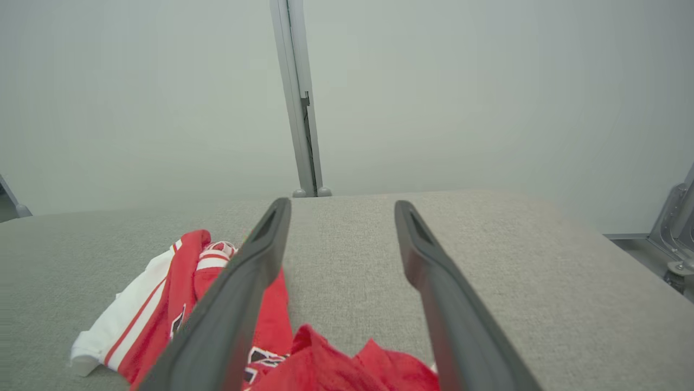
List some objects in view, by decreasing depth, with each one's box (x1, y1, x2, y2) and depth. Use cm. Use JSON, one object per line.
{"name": "red and white jersey", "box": [71, 230, 236, 389], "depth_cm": 19.5}
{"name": "red and white jersey", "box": [241, 270, 439, 391], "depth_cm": 15.7}

